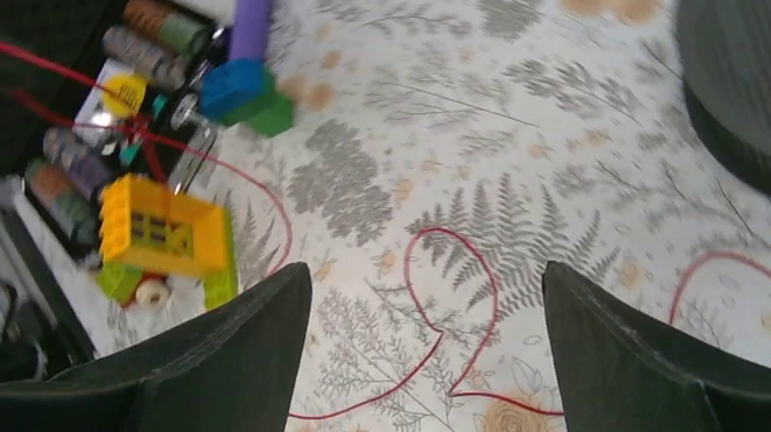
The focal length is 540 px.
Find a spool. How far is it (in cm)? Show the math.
Position in the image: (148, 15)
Edge pixels: (157, 41), (173, 10)
Apparent size = sqrt((173 - 157)^2 + (41 - 10)^2) = 35 px
Real size ≈ 3.9 cm
Depth = focal length * real size / apparent size = 540 * 3.9 / 35 = 60.2 cm
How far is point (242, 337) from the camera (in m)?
0.096
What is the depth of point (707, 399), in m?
0.062
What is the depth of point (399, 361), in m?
0.389
